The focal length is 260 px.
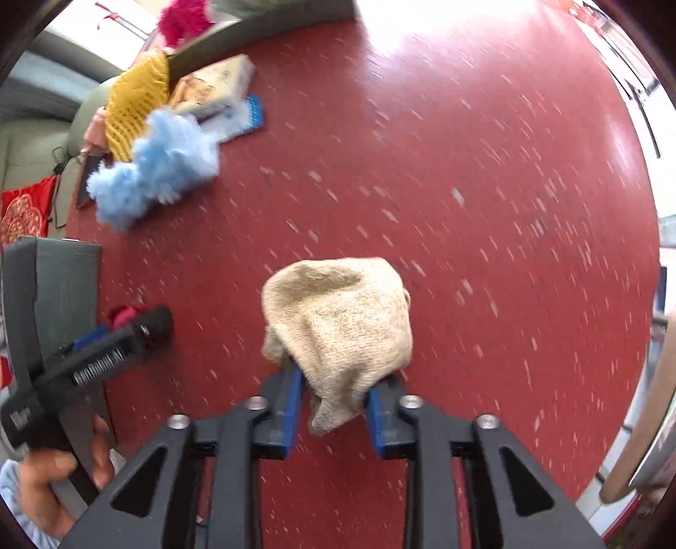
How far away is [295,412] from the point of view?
0.076m

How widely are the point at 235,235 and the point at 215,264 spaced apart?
0.075ft

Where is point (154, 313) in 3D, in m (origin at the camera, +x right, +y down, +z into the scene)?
(-0.125, 0.018, 0.152)

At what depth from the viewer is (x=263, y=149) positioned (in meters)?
0.143

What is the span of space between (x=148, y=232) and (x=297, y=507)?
0.813 ft

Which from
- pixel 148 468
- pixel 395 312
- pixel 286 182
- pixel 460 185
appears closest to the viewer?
pixel 148 468

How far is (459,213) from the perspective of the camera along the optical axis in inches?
4.65

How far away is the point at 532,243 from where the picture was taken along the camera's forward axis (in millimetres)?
108

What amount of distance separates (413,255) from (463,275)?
2.8cm

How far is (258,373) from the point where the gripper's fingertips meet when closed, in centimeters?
5.1

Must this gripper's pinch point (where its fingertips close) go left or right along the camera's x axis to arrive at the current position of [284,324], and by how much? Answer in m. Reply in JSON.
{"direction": "left", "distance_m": 0.019}

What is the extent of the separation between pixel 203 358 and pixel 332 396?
11.4cm

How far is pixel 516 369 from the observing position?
0.366 ft

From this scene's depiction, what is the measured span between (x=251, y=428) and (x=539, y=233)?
0.159m

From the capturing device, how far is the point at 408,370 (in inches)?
4.97

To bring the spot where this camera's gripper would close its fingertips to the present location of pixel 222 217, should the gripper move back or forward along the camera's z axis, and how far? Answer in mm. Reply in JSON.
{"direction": "forward", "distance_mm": 22}

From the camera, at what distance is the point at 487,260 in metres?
0.115

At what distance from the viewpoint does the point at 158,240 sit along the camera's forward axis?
6.57 inches

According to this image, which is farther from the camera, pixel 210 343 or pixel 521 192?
pixel 210 343

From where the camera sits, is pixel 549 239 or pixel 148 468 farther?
pixel 549 239

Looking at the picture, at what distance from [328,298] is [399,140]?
0.097 meters

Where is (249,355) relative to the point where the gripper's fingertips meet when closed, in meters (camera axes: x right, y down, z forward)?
(-0.050, 0.004, 0.019)

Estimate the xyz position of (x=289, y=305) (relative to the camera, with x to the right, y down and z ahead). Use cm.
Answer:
(-1.6, 0.7, 10.1)

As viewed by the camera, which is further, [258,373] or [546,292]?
[258,373]

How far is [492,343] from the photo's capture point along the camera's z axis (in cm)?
11.5

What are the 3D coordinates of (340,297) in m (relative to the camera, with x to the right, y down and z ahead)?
(0.003, 0.003, 0.096)

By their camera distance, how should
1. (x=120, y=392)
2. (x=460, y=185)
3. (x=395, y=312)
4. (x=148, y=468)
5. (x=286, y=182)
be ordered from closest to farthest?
1. (x=148, y=468)
2. (x=395, y=312)
3. (x=460, y=185)
4. (x=286, y=182)
5. (x=120, y=392)
